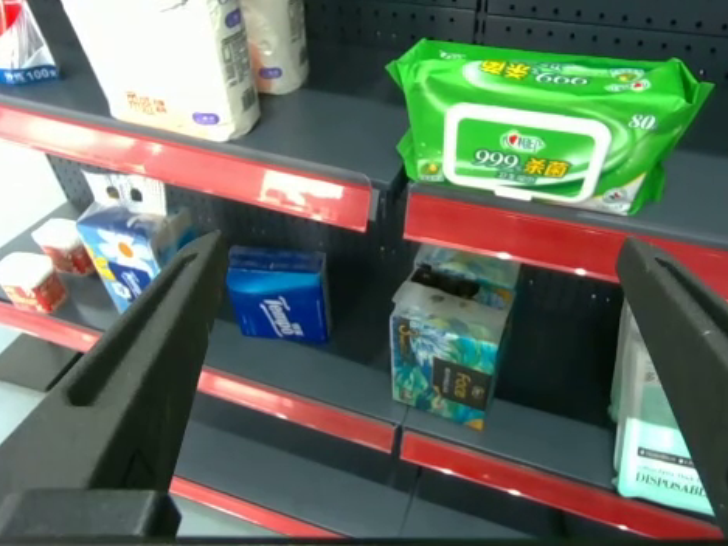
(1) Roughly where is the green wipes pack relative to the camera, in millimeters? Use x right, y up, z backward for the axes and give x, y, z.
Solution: (114, 100, -351)
